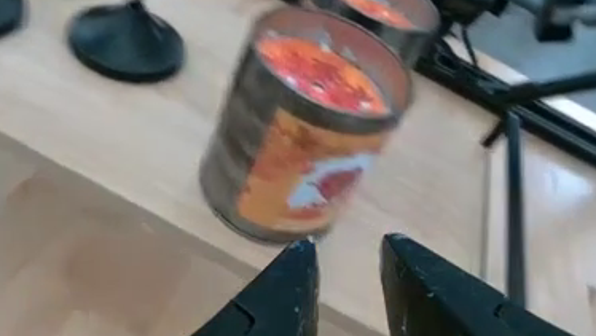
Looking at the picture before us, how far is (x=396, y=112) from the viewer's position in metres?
0.211

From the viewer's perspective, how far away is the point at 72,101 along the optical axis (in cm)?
26.7

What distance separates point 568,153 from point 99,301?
666mm

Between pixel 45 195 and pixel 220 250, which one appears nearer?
pixel 220 250

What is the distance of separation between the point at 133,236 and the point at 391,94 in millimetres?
254

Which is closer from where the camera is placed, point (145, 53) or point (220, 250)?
point (220, 250)

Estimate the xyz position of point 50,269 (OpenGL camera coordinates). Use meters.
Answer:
(-0.171, -0.070, -0.354)

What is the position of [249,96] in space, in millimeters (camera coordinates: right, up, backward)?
(-20, 29, -210)

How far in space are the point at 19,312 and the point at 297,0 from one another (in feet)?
1.870

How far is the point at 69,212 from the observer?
0.389 meters

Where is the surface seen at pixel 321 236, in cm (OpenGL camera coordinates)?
(1.2, -3.5, -26.2)

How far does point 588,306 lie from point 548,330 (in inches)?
21.90

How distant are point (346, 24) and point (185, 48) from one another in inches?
4.86

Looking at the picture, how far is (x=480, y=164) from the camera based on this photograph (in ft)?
1.205

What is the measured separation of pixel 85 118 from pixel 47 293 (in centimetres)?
14.8

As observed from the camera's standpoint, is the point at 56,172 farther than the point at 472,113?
No

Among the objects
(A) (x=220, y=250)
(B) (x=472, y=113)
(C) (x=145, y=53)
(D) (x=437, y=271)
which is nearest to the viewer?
(D) (x=437, y=271)

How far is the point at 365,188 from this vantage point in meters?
0.305

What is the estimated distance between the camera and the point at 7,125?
9.52 inches

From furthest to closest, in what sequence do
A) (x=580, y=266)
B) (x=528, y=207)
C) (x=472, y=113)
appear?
(x=472, y=113), (x=528, y=207), (x=580, y=266)

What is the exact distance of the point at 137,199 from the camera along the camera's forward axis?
0.788ft

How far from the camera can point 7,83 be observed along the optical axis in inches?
10.17

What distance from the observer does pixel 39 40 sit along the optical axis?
0.288m
